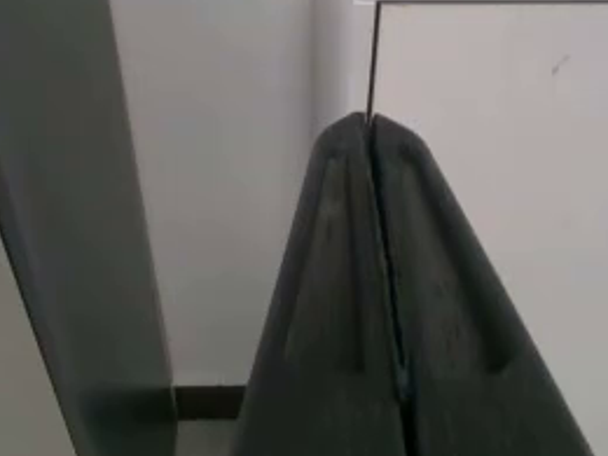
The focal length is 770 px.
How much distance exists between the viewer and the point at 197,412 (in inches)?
25.49

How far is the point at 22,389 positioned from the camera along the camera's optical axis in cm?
34.8

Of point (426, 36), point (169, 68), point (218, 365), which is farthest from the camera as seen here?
point (218, 365)

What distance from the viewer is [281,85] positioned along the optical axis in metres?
0.46

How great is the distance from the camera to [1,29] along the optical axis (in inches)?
9.95

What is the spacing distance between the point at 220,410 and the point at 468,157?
17.37 inches

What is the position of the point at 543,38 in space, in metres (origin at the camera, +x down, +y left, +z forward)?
(-0.063, -0.079, 0.248)

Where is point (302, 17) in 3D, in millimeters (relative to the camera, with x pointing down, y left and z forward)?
(-121, 1, 432)

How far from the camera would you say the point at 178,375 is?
0.64 m

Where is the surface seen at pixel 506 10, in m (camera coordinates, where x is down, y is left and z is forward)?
(-0.070, -0.065, 0.242)

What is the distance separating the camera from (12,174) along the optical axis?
0.27 m

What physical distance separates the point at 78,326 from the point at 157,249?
7.92 inches

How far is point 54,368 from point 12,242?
0.250ft

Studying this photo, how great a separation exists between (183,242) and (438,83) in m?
0.32

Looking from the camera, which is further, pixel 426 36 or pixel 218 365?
pixel 218 365

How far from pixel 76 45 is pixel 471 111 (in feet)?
0.61

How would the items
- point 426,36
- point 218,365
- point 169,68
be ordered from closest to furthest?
1. point 426,36
2. point 169,68
3. point 218,365

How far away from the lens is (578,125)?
0.27m

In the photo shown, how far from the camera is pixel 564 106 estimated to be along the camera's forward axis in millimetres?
266

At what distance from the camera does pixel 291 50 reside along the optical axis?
44.6 centimetres

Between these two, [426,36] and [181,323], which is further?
[181,323]

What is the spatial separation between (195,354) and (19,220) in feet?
1.19
